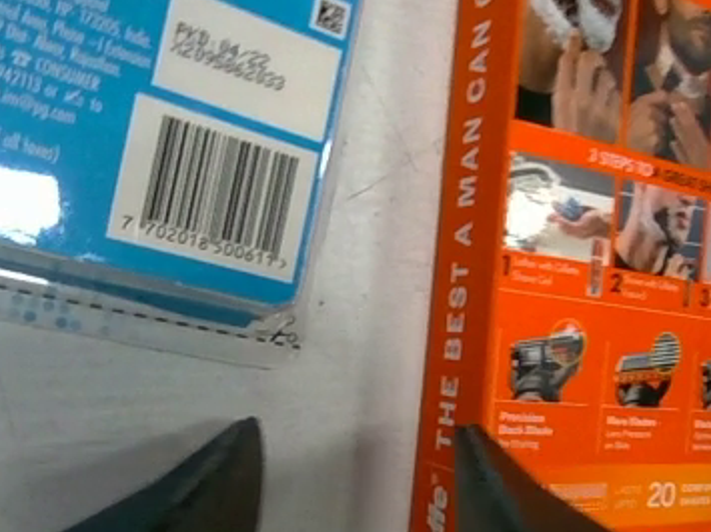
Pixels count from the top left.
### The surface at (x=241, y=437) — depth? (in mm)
131 mm

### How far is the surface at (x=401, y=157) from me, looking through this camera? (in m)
0.187 m

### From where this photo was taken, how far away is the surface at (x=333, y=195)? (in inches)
7.0 in

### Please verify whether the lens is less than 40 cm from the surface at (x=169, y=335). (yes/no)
Yes

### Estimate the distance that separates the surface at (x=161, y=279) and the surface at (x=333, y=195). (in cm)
5.2 cm

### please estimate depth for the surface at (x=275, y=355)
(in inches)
6.7 in

